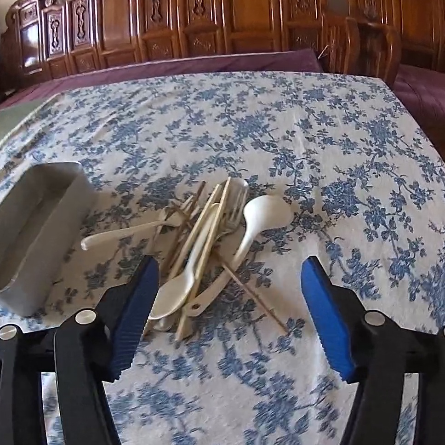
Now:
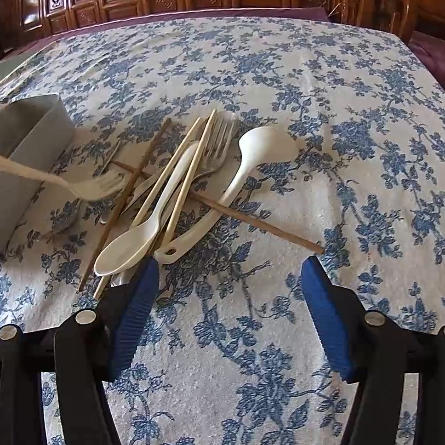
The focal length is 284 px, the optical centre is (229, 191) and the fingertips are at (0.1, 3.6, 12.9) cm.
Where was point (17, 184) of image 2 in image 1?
[51, 247]
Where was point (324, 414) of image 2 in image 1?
[321, 422]
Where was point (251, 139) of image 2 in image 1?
[253, 208]
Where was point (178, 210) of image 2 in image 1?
[202, 268]
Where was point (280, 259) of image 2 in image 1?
[282, 307]
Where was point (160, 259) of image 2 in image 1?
[187, 312]
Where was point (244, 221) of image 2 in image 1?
[251, 278]
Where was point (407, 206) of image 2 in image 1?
[386, 255]
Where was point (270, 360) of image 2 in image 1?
[278, 384]
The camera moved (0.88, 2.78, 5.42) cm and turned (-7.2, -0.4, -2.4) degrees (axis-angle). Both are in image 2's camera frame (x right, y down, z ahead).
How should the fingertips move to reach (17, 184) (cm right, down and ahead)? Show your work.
In image 1: (51, 247)
Lens distortion: too large to triangulate
Estimated depth ≈ 22.0 cm
Right of the camera ≈ -20.8 cm
Down from the camera ≈ -0.7 cm
From the fingertips = (right, down, depth) − fingertips = (-20.8, -0.7, 22.0) − (0.1, 3.6, 12.9) = (-20.9, -4.3, 9.1) cm
Between the fingers? no
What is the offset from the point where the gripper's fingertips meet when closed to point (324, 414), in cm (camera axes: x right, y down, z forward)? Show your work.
In image 1: (321, 422)
Lens distortion: too large to triangulate
Estimated depth ≈ 11.9 cm
Right of the camera ≈ 5.5 cm
Down from the camera ≈ 12.9 cm
From the fingertips = (right, down, depth) − fingertips = (5.5, 12.9, 11.9) − (0.1, 3.6, 12.9) = (5.4, 9.3, -1.0) cm
Between the fingers? no
